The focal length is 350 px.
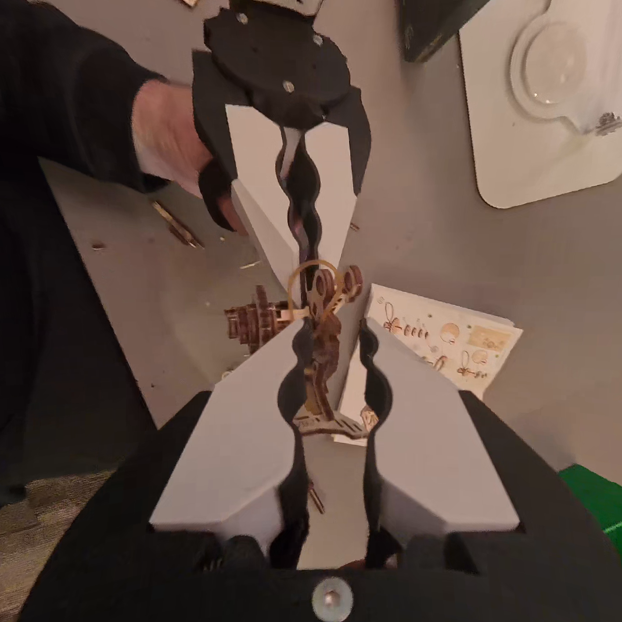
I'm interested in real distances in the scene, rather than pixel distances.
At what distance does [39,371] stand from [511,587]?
1.413 feet

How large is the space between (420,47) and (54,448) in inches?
20.37

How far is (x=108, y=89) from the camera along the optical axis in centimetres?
26.2

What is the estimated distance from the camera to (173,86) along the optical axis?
0.26m

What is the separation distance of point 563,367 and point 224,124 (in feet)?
1.41

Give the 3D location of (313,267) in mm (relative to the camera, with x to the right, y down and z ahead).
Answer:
(3, -18, 166)

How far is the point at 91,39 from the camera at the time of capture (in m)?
0.27

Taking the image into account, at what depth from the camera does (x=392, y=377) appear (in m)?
0.10

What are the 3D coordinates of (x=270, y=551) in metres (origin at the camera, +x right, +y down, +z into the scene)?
(-0.039, 0.247, 0.333)

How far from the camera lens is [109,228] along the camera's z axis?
0.35 meters

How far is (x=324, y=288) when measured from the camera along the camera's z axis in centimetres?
15.0

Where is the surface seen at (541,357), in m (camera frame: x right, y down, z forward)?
(0.272, 0.057, 0.389)

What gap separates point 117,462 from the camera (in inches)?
15.38

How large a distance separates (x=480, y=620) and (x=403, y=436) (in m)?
0.04

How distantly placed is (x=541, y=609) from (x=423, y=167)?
0.37 metres

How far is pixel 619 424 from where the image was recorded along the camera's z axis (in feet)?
1.33

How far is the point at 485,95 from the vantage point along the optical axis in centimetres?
35.1

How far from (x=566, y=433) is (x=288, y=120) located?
463mm
